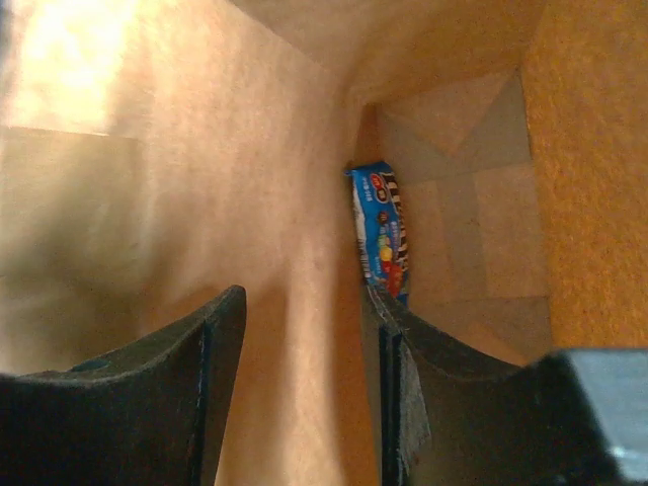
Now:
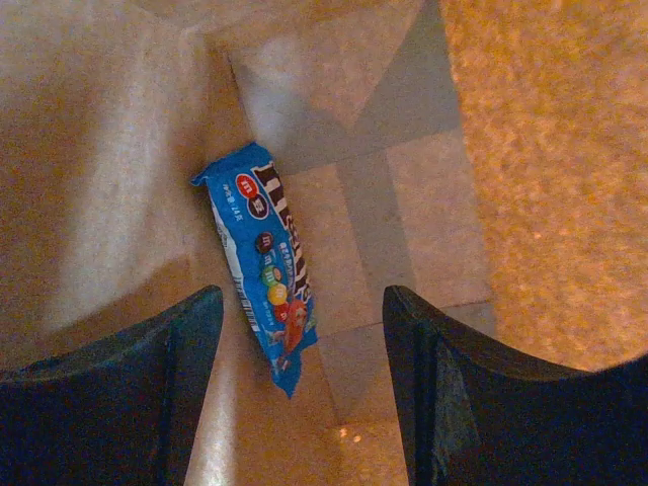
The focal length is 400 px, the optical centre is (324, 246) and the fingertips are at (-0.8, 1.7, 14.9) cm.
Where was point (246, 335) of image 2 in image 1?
[359, 281]
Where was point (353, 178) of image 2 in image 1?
[448, 191]
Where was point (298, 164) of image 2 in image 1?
[410, 177]
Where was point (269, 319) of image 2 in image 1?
[378, 269]
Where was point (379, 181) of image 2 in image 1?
[466, 195]
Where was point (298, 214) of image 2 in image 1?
[405, 211]
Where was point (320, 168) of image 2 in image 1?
[425, 182]
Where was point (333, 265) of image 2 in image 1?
[425, 252]
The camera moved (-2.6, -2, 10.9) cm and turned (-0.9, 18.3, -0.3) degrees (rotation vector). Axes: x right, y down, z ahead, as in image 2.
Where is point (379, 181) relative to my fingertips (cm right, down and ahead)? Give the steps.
In image 1: (466, 195)
Lens distortion: small
Without the rotation = (466, 195) rotated by (0.9, -18.3, 0.3) degrees = (333, 192)
Disparity in x = 333 - 379 = -46 px
Pixels from centre = 333 - 324 = 9 px
Depth = (focal length × move right - pixels from centre × move ahead) / disparity = (400 × (-2.6) - 9 × 10.9) / (-46) = (-1040 - 98.1) / (-46) = -1138.1 / (-46) = 24.7 cm
Right of the camera = (x - centre x) × depth / focal length = (379 - 324) × 24.7 / 400 = 3.4 cm
Down from the camera = (y - centre y) × depth / focal length = (181 - 246) × 24.7 / 400 = -4.0 cm
From the fingertips = (right, down, depth) - fingertips = (3.4, -4.0, 24.7) - (-0.8, 1.7, 14.9) = (4.2, -5.7, 9.8) cm
Between the fingers? no
